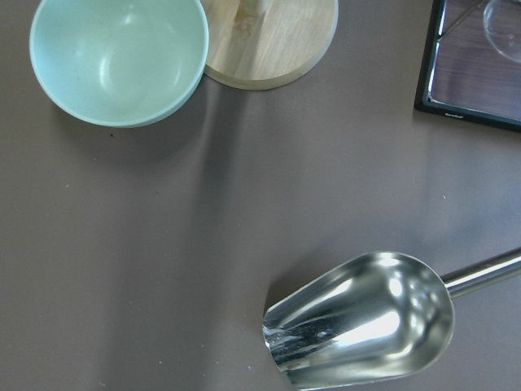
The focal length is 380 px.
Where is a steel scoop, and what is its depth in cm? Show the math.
Location: (373, 321)
Endpoints: (385, 252), (406, 375)
Size in pixels = sqrt((406 - 385)^2 + (375 - 252)^2) = 125 px
Physical size: about 9.5 cm
Distance = focal length * physical size / size in pixels = 380 * 9.5 / 125 = 28.9 cm
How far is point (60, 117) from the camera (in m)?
0.336
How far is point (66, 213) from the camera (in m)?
0.328
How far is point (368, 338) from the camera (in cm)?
30.2
